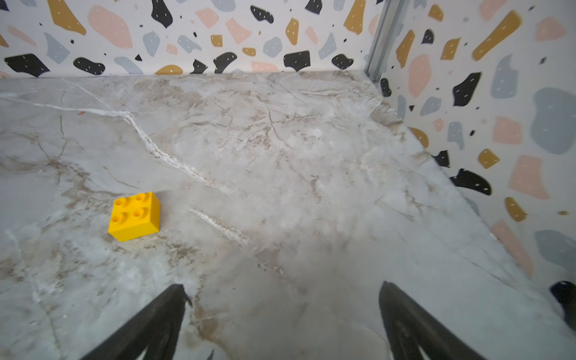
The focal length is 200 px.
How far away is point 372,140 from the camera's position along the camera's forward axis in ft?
0.923

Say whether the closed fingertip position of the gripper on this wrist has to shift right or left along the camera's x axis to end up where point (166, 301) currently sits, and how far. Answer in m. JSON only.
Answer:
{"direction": "left", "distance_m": 0.048}

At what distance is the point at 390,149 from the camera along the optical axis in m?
0.270

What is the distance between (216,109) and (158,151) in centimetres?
10.3

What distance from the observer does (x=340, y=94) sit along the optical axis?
0.354 m

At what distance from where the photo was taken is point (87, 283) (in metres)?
0.159

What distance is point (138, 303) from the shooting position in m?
0.152

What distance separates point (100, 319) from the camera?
5.73 inches

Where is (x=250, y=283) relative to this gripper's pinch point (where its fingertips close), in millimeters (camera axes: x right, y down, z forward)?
(-28, 29, 69)

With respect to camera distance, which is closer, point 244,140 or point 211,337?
point 211,337

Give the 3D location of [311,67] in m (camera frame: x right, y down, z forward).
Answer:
(0.061, -0.227, 0.440)

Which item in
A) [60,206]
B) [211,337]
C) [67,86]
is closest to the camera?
[211,337]

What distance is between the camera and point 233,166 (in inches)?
9.46

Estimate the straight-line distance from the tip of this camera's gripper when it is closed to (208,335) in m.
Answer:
0.089

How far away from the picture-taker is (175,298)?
0.287ft

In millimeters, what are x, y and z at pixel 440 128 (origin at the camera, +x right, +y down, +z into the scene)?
(247, -74, 318)

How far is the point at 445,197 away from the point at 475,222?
3.3cm

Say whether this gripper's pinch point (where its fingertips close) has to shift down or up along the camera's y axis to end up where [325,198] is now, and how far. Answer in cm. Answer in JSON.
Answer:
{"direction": "up", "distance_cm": 3.1}

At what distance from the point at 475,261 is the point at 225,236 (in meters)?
0.230

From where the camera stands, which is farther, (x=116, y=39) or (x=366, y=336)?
(x=116, y=39)

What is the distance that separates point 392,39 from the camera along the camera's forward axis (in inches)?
15.63

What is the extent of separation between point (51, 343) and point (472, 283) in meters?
0.321

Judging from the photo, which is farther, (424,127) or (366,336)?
(424,127)

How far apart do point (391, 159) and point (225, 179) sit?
0.208m

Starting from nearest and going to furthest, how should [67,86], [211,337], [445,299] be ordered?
[211,337]
[445,299]
[67,86]

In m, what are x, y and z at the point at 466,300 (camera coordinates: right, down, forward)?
(0.149, 0.092, 0.163)

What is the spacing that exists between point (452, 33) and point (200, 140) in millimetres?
383
